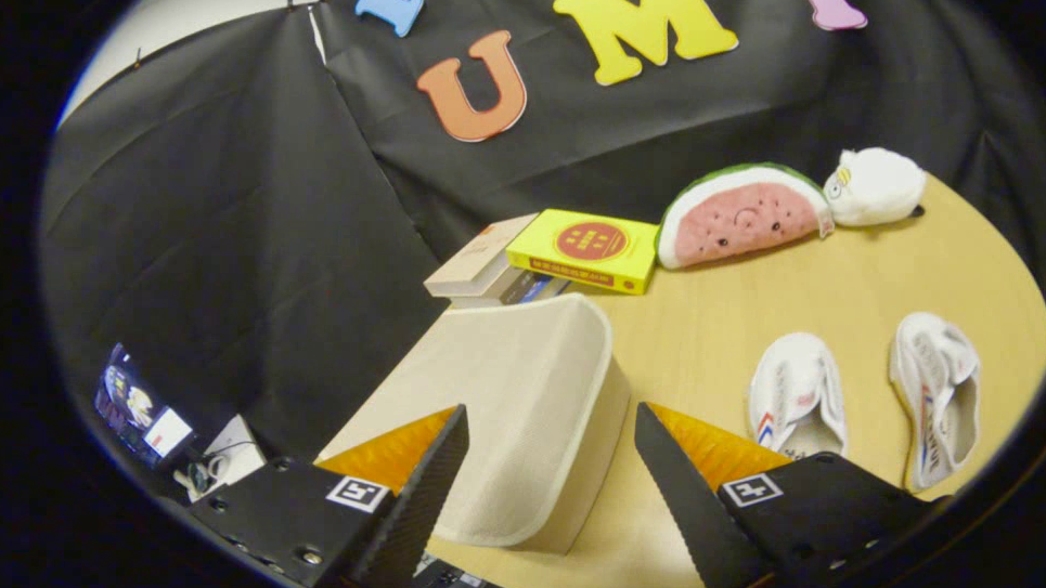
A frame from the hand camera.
the yellow book maximum length (cm):
27
camera-to-watermelon-slice plush distance (cm):
49
the wooden table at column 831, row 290 distance to camera (cm):
37
distance camera to the cream fabric storage box (cm):
23
